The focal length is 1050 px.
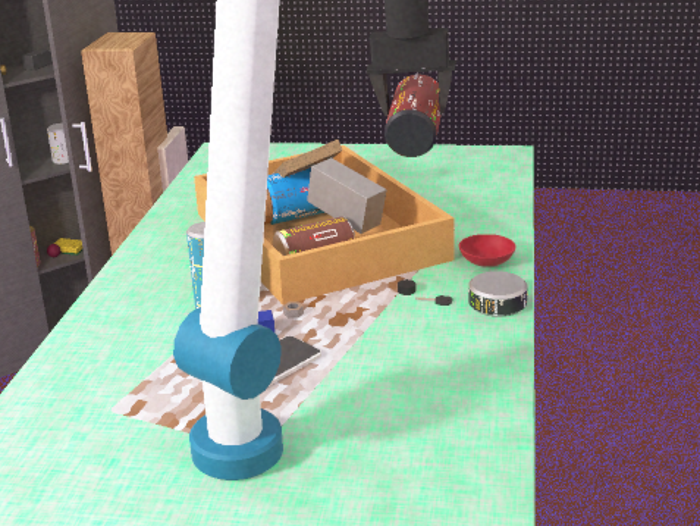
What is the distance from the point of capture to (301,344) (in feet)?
4.783

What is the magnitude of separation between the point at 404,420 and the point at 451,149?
967 mm

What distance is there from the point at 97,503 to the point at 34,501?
0.244 ft

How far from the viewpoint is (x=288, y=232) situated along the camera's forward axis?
1.650 m

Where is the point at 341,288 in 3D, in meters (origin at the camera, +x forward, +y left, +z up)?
(1.617, 0.014, -0.040)

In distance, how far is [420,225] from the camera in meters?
1.640

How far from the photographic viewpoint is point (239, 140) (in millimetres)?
1084

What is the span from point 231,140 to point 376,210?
2.098 ft

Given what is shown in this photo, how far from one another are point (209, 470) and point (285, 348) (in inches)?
11.14

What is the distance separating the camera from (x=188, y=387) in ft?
4.544

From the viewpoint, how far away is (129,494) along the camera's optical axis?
118.8 centimetres

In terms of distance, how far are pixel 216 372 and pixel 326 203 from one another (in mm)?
635

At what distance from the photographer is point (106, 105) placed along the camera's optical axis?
9.198 ft

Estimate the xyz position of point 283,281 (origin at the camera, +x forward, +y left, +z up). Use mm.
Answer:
(1565, 99, -27)

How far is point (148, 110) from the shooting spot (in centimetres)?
286.2

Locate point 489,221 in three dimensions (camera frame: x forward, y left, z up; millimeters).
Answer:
(1827, -241, 73)

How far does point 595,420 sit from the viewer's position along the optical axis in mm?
2877
